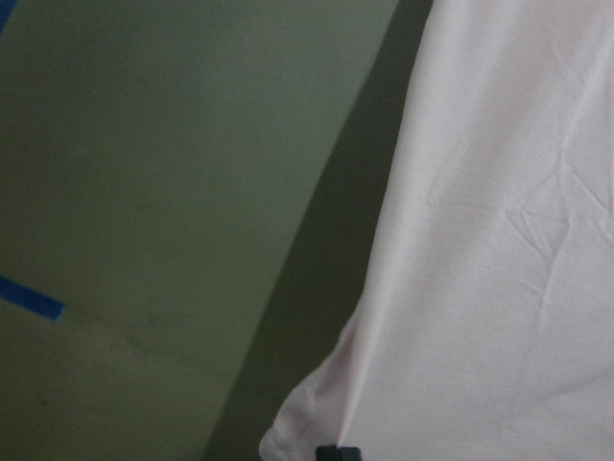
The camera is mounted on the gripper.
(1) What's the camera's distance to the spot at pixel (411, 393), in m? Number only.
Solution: 0.230
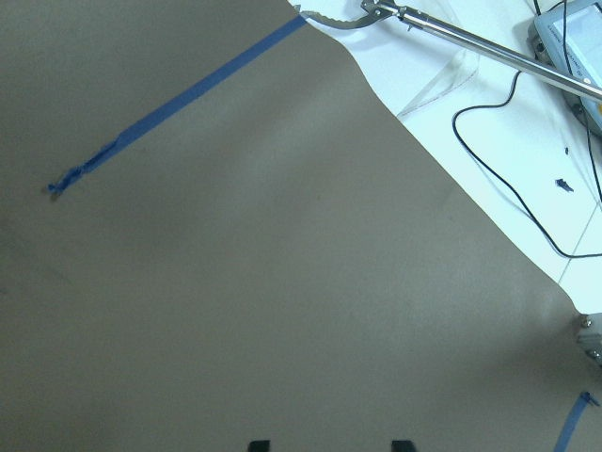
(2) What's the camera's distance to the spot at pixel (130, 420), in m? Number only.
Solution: 0.249
